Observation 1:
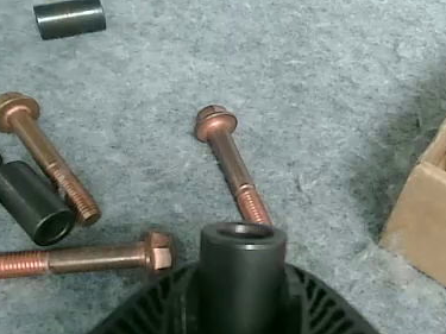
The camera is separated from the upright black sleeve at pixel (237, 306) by 11.7 centimetres.
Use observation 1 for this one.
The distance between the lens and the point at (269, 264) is 11.8 centimetres.
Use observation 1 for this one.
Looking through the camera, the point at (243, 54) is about 29.4 centimetres away.
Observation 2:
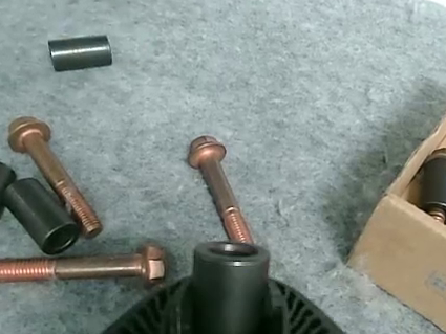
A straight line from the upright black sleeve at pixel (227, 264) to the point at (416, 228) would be 9.3 centimetres long.
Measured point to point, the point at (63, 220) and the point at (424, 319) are 16.2 centimetres apart.
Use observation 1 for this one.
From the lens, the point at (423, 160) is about 17.9 centimetres away.
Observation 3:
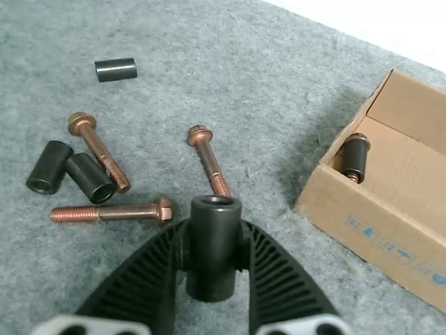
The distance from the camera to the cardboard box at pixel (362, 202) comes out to 17.6 centimetres.
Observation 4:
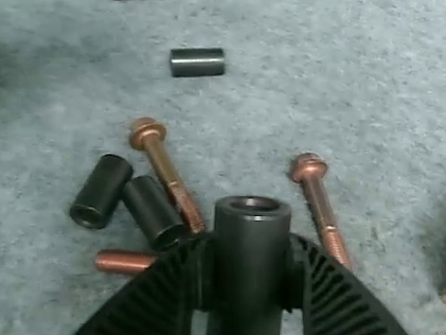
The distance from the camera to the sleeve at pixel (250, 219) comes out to 11.6 centimetres.
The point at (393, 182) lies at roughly 26.1 centimetres from the camera.
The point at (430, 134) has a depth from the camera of 29.2 centimetres.
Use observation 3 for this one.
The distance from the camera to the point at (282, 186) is 23.5 centimetres.
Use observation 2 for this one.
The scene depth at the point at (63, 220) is 20.4 centimetres.
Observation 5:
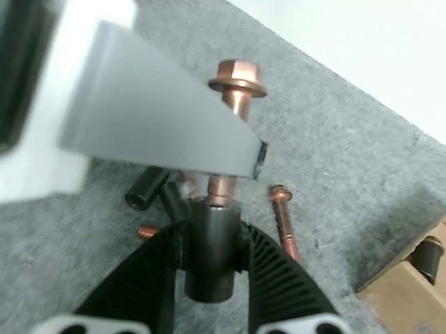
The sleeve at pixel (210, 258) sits 11.6 centimetres from the camera.
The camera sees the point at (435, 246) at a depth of 24.8 centimetres.
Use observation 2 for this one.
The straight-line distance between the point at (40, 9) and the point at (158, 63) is 9.6 centimetres.
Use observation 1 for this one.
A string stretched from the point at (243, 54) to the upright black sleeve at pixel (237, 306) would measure 20.0 centimetres.
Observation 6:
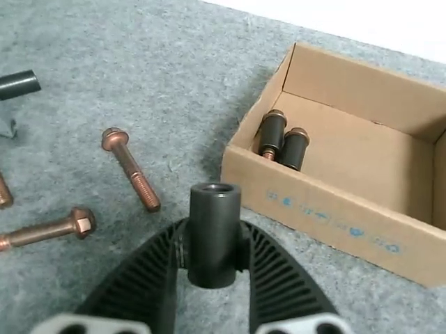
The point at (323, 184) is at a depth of 17.4 centimetres.
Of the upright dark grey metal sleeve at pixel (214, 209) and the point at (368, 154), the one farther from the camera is the point at (368, 154).
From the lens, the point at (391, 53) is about 39.3 centimetres away.
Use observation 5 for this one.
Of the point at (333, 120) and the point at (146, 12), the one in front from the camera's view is the point at (333, 120).
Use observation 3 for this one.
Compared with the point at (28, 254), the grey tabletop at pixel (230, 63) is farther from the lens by 15.2 centimetres.
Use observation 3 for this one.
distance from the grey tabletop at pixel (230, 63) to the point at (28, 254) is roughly 24.8 centimetres
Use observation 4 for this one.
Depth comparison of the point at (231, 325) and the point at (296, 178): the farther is the point at (296, 178).
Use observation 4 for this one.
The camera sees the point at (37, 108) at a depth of 28.0 centimetres.
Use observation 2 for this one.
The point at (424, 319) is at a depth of 19.9 centimetres.
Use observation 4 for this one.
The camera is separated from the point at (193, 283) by 11.2 centimetres.
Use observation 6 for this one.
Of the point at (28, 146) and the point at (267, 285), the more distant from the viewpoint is the point at (28, 146).
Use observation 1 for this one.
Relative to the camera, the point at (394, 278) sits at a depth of 20.6 centimetres.
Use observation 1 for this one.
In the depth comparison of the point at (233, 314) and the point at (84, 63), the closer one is the point at (233, 314).
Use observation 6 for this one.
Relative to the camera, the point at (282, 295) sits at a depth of 8.7 centimetres.
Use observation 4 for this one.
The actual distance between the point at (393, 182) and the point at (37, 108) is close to 20.4 centimetres.
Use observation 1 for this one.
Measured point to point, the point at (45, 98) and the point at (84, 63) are 3.0 centimetres apart.
